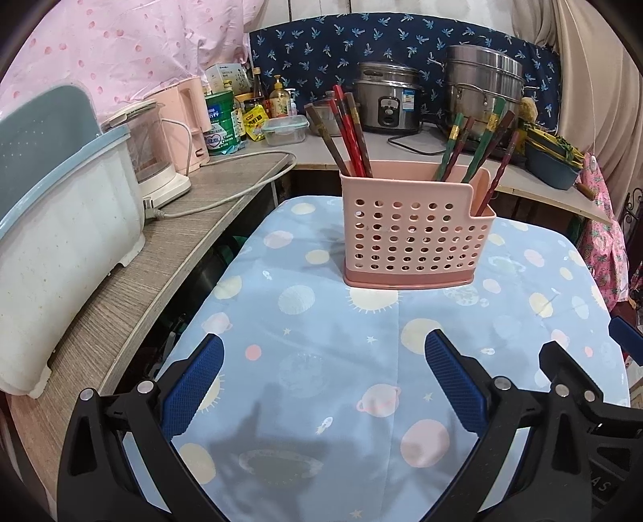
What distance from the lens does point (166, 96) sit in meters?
0.400

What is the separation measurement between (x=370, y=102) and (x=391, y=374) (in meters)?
0.799

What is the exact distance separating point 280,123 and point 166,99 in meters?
0.370

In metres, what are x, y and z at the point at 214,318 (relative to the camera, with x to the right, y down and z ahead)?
(-0.140, 0.075, 0.292)

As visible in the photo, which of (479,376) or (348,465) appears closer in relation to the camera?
(479,376)

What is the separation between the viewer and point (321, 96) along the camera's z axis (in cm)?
98.5

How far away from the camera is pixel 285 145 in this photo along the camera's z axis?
695 millimetres

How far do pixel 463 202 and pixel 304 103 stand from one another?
110.0 cm

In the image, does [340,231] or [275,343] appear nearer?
[275,343]

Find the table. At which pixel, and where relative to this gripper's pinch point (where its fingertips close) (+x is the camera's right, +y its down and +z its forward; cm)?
(305, 361), offset (-1.8, 7.2, 11.4)

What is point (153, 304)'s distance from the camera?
230 millimetres

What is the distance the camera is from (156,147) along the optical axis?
1.445ft

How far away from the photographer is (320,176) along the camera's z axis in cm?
63.0

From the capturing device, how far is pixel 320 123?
19.2 centimetres

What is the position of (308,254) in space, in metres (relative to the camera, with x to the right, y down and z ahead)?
(-0.021, -0.009, 0.371)

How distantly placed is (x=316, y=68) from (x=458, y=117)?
3.140 ft

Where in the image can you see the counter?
(120,313)

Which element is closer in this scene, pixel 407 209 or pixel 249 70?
pixel 407 209

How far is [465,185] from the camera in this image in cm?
21.0
